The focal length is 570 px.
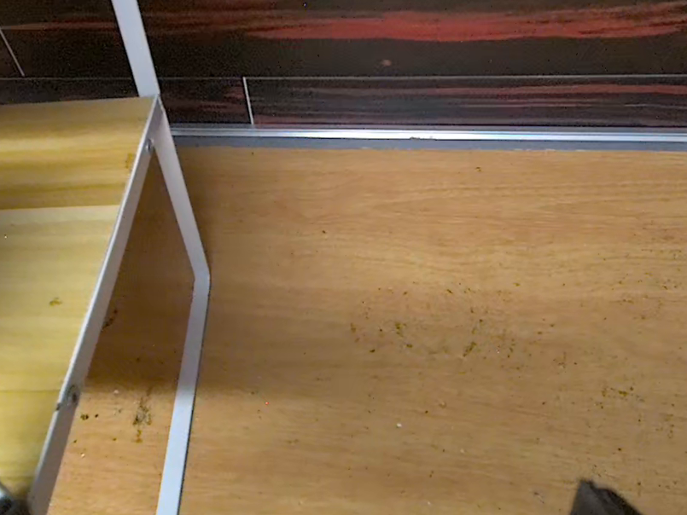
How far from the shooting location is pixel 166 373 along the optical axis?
1.241 ft

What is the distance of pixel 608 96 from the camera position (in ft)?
1.707

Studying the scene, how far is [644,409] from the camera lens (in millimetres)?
366

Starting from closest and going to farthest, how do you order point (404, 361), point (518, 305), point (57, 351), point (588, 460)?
1. point (57, 351)
2. point (588, 460)
3. point (404, 361)
4. point (518, 305)

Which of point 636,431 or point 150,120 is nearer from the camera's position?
point 150,120

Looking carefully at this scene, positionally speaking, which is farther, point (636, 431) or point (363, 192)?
point (363, 192)

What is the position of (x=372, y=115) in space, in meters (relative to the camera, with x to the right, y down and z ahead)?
(0.026, -0.128, 0.543)

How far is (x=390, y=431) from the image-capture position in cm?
35.4

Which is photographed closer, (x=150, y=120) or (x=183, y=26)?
(x=150, y=120)

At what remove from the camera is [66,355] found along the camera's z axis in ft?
0.652

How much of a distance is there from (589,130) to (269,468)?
390mm

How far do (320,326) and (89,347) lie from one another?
0.208m

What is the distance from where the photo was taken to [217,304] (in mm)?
411

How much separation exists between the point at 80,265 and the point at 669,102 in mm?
508

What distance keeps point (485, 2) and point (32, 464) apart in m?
0.427

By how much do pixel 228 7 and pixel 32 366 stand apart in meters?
0.351

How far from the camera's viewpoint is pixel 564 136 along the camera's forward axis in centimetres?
51.8

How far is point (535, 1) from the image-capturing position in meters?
0.451

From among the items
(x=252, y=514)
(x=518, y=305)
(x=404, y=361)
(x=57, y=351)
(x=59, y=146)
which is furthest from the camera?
(x=518, y=305)

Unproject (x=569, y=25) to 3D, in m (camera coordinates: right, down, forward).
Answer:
(0.180, -0.176, 0.467)

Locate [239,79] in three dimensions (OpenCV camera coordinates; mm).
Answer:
(-98, -156, 515)

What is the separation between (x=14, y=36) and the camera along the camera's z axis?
487mm

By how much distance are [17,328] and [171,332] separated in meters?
0.192
